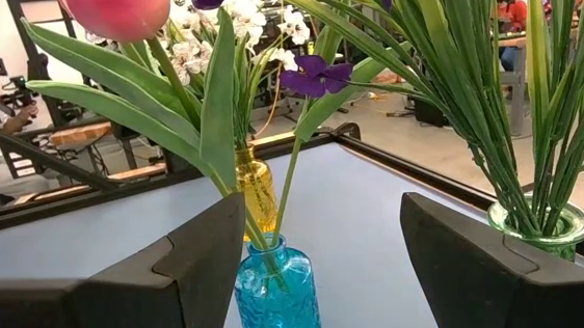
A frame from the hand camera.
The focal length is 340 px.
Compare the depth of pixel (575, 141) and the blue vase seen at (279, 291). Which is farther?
blue vase seen at (279, 291)
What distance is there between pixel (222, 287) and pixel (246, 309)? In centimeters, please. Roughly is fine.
19
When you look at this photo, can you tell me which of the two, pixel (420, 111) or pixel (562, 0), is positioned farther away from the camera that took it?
pixel (420, 111)
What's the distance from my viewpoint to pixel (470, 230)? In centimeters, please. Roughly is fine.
8
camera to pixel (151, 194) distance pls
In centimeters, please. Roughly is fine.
68
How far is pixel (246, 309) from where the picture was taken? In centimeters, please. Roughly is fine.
26
